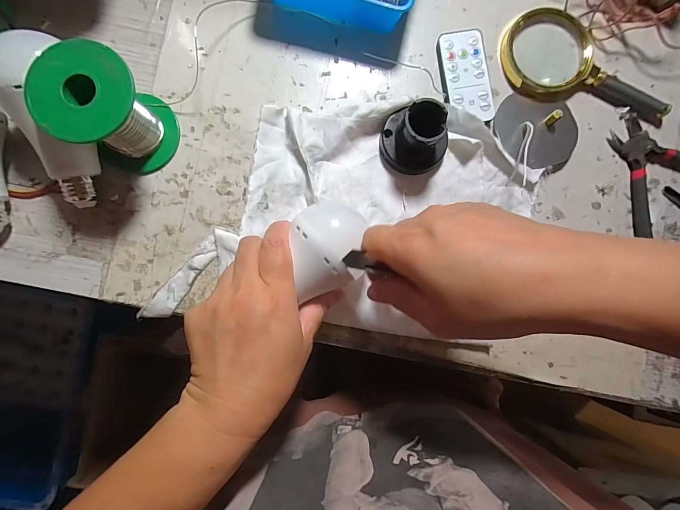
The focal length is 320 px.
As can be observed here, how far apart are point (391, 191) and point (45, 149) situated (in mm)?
270

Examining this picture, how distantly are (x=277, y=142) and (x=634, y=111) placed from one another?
1.080 ft

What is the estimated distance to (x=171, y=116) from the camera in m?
0.283

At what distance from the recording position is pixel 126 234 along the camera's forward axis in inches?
10.93

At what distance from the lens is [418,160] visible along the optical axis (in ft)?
0.926

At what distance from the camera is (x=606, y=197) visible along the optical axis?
30.0 centimetres

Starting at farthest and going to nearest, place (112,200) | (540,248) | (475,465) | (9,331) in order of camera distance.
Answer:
(9,331) → (112,200) → (475,465) → (540,248)

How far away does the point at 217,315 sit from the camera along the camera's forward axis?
202mm

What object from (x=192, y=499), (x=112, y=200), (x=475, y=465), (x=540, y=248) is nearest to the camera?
(x=540, y=248)

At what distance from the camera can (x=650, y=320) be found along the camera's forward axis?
0.124m

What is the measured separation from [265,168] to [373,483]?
9.92 inches

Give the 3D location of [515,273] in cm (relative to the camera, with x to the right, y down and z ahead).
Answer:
(7.6, 0.8, 14.1)

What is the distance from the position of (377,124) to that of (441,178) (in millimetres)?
75

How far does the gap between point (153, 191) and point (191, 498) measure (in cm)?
22.8

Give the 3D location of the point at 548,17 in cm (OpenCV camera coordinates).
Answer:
(19.1, -21.8, 29.8)

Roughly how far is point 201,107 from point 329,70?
118 mm

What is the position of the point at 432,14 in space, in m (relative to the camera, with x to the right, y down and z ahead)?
(0.085, -0.222, 0.299)

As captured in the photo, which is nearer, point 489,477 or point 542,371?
point 489,477

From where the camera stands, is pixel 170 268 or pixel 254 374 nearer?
pixel 254 374

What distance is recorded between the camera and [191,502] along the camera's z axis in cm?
18.5

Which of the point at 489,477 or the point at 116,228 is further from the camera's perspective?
the point at 116,228

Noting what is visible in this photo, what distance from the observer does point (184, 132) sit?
284 millimetres

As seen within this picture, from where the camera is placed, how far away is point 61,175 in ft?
0.827
